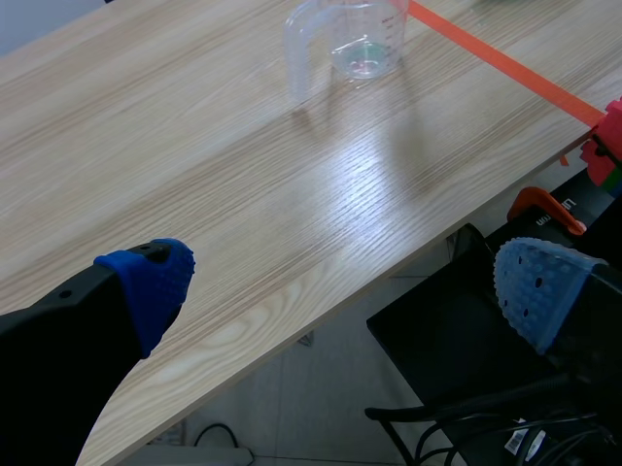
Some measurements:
Work out whether the spot at column 105, row 121 or the spot at column 532, row 159 is the more distant one. Answer in JSON. -> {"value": "spot at column 105, row 121"}
At what distance from the camera does the table at column 195, row 194 appear? Report lengths in centimeters. Answer in JSON. -> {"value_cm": 36.0}
The spot at column 66, row 64 — depth? Report lengths in centimeters. Answer in JSON. -> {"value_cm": 50.6}
Going by depth from the camera, is the spot at column 377, row 307 the nearer one relative to the spot at column 475, row 30? Answer in JSON. -> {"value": false}
Find the depth of the spot at column 321, row 284. Report lengths in centimeters. Answer in JSON. -> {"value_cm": 29.5}
Kindly provide the distance between the spot at column 321, row 284 and the table at column 195, row 194. Report lengths in centimeters. Answer in JSON. -> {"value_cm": 15.4}
Need depth of the spot at column 411, row 224 from the camera. Report lengths in centimeters. Answer in JSON. -> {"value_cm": 30.6}
How far is the spot at column 377, row 307 to the spot at column 66, row 64? Report lengths in centimeters. Answer in JSON. -> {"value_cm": 81.8}
